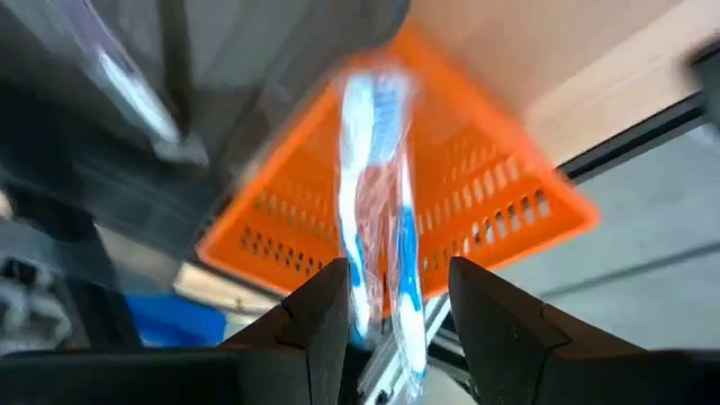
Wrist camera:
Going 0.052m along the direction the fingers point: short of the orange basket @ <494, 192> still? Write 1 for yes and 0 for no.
1

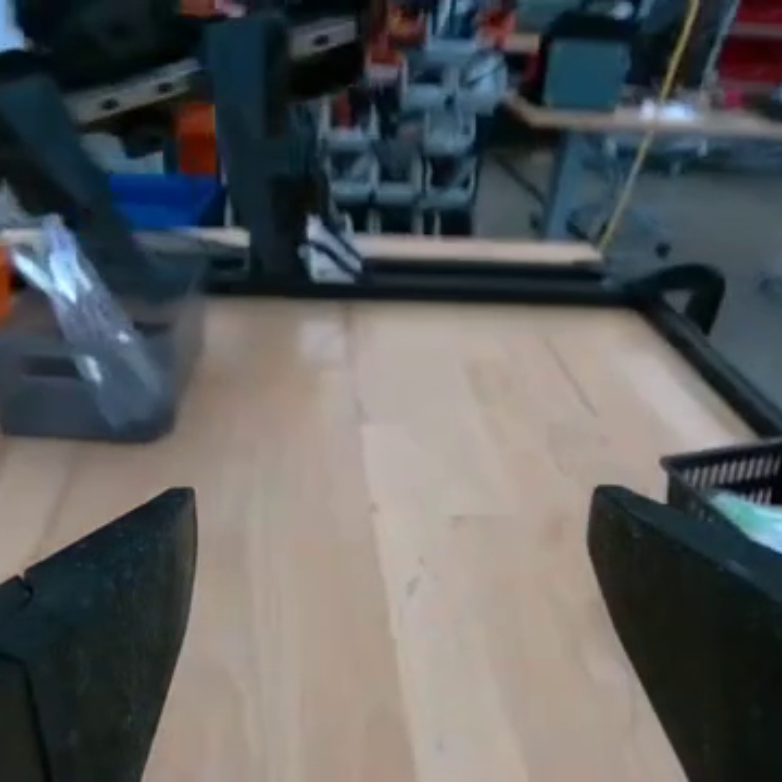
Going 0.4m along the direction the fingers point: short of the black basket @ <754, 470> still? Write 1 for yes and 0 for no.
0

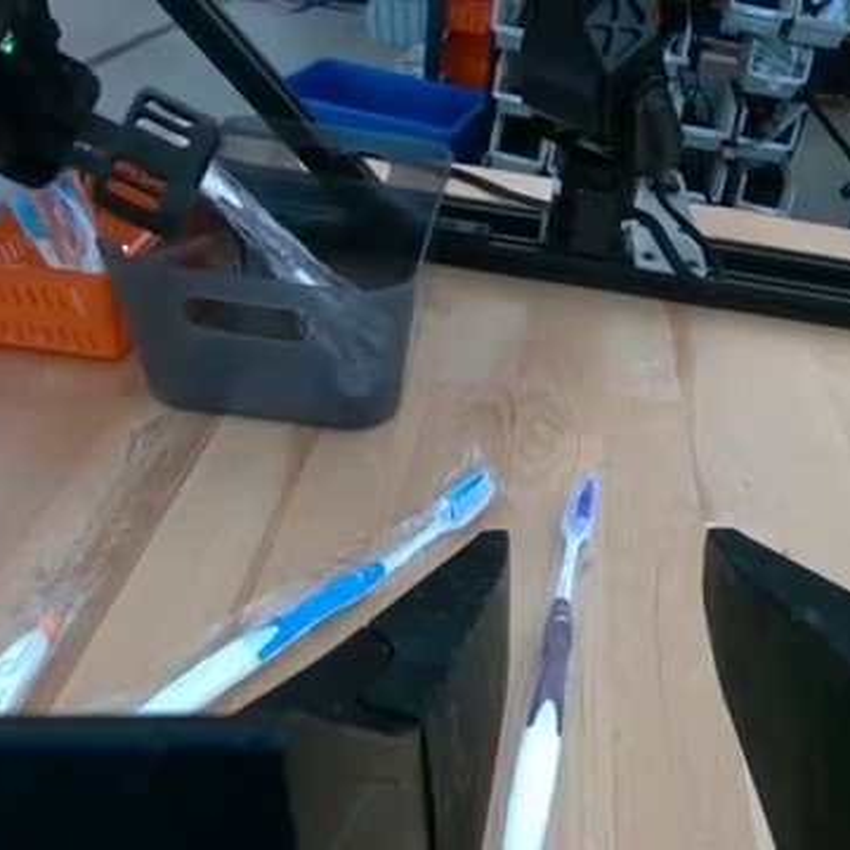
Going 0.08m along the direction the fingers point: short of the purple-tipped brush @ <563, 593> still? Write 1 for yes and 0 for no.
1

